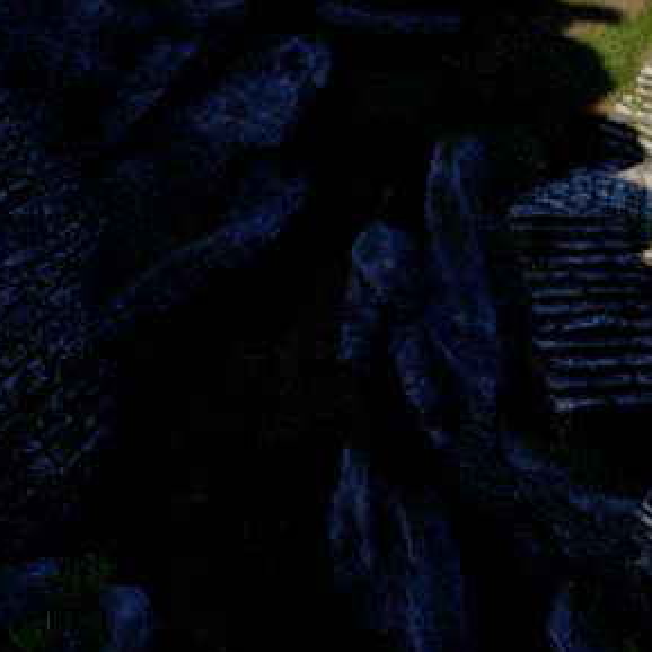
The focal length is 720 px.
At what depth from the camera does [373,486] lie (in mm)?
13893

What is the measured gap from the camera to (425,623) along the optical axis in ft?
40.7

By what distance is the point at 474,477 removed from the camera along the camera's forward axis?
13.4 m

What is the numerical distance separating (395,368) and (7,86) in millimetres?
8298

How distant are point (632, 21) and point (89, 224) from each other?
13.6 meters

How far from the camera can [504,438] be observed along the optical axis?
40.0ft

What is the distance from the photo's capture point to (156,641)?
476 inches

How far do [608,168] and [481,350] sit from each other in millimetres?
5920

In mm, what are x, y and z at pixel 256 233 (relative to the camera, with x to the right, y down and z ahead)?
(-1292, -1857, 13943)

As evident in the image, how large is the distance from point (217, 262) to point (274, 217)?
138 centimetres

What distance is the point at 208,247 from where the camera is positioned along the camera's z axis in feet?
45.4

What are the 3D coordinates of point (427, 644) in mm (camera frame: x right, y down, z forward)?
(1701, 4950, 12363)

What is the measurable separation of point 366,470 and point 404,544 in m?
1.41

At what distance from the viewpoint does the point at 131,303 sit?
46.7ft

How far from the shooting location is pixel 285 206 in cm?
1413

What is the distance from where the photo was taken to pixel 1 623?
1117 centimetres

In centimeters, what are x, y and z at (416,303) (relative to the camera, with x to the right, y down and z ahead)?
(163, -46, 1265)

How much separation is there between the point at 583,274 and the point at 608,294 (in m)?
0.56
